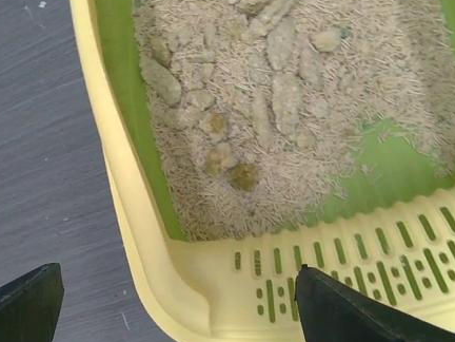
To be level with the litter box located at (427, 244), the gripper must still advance five centimetres.
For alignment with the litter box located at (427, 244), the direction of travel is right.
